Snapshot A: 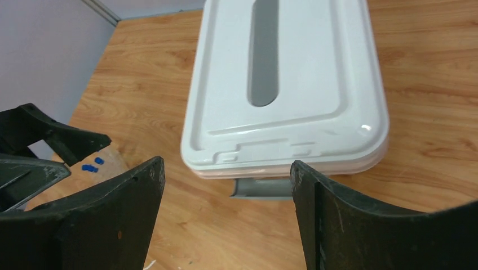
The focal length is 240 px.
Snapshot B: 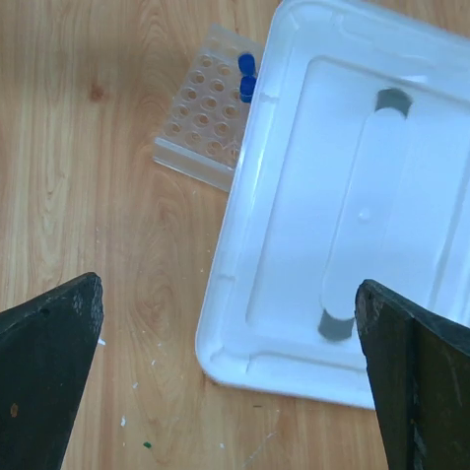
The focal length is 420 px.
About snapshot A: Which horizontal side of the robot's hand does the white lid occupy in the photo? right
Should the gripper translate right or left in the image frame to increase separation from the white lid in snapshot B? left
